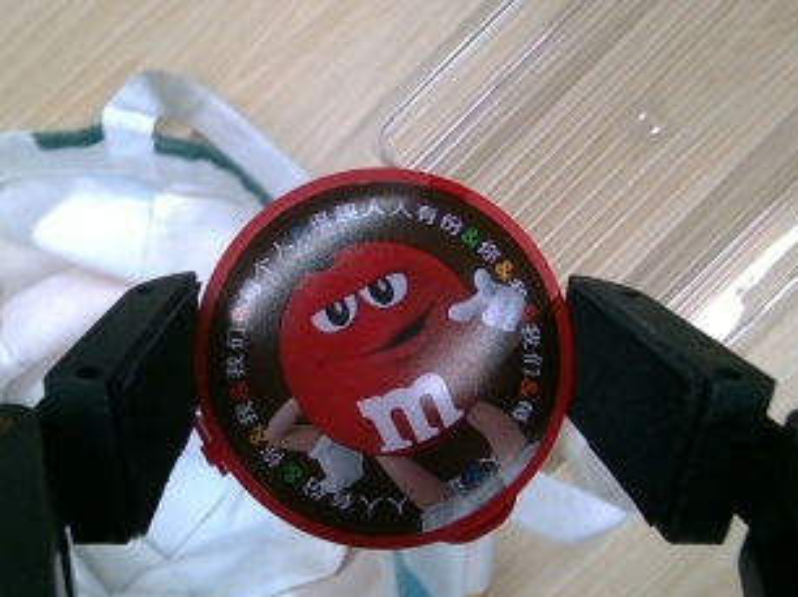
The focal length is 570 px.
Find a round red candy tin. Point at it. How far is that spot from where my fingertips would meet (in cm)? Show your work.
Where the fingertips would meet: pixel (394, 323), depth ~ 11.2 cm
Round red candy tin: pixel (384, 363), depth ~ 8.5 cm
Ahead = object depth - fingertip depth = 8.5 - 11.2 = -2.7 cm
Right of the fingertips ~ -0.4 cm
Down from the fingertips ~ 0.6 cm
Distance = sqrt(ahead**2 + right**2 + down**2) = sqrt((-2.7)**2 + (-0.4)**2 + 0.6**2) = 2.8 cm
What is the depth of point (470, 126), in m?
0.310
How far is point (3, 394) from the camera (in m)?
0.317
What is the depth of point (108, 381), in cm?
6.8
